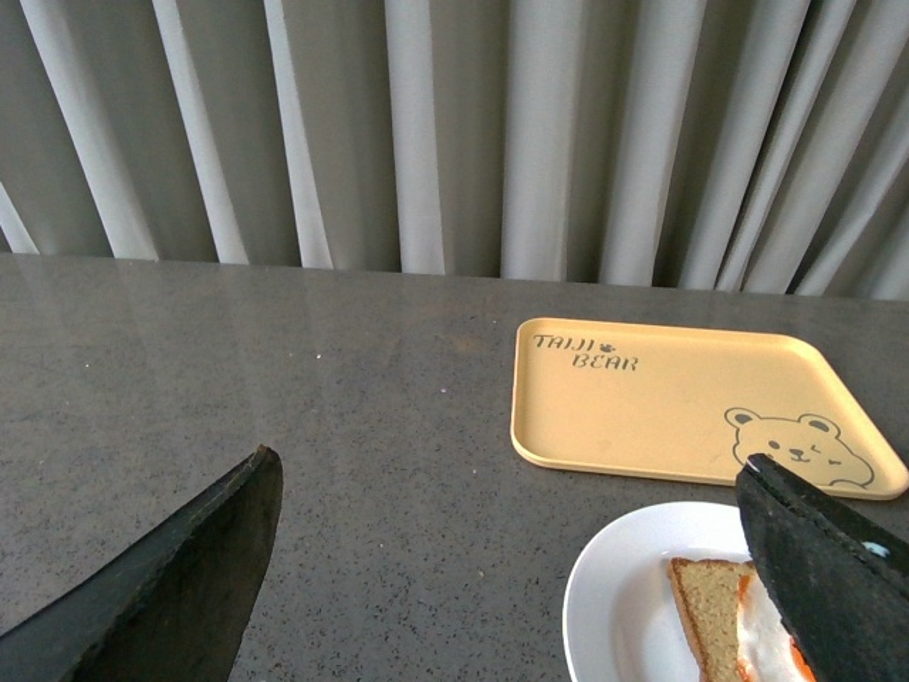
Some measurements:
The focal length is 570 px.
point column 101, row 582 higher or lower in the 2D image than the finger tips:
Lower
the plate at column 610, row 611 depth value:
31.9 cm
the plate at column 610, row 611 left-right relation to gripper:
Right
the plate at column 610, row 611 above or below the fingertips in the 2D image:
Below
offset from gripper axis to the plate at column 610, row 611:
7.9 cm to the right and 22.0 cm down
